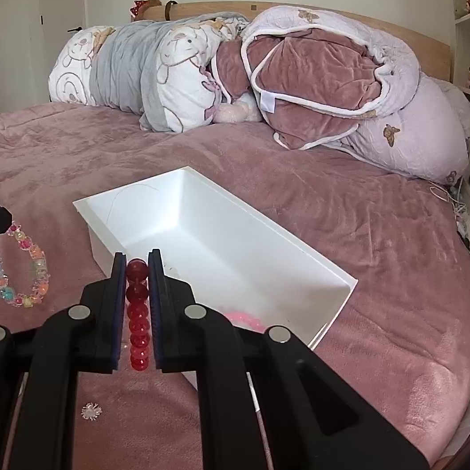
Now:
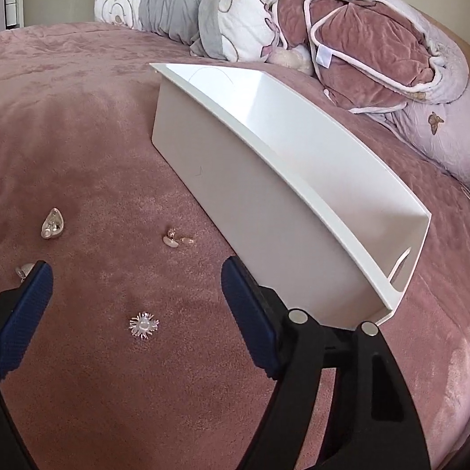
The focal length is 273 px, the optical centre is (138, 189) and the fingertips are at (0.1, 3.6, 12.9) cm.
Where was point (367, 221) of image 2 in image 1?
[293, 295]
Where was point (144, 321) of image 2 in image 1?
[91, 409]
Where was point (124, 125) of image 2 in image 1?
[68, 247]
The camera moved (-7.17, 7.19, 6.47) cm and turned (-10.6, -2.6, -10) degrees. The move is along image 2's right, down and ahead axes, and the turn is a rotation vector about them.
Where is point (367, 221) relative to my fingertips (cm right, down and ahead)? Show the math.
In image 1: (293, 295)
Lens distortion: too large to triangulate
Depth by eye ≈ 21.6 cm
Right of the camera ≈ 24.8 cm
Down from the camera ≈ 3.5 cm
From the fingertips = (right, down, depth) - fingertips = (24.8, 3.5, 21.6) - (0.1, 3.6, 12.9) = (24.7, -0.1, 8.7) cm
If I closed now, would that point be between the fingertips? no
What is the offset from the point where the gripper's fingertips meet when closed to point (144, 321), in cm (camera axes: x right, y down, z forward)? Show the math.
In image 1: (91, 409)
Lens distortion: too large to triangulate
Depth by eye ≈ 17.1 cm
Right of the camera ≈ 0.5 cm
Down from the camera ≈ 9.1 cm
From the fingertips = (right, down, depth) - fingertips = (0.5, 9.1, 17.1) - (0.1, 3.6, 12.9) = (0.4, 5.5, 4.2) cm
If I closed now, would that point be between the fingertips? no
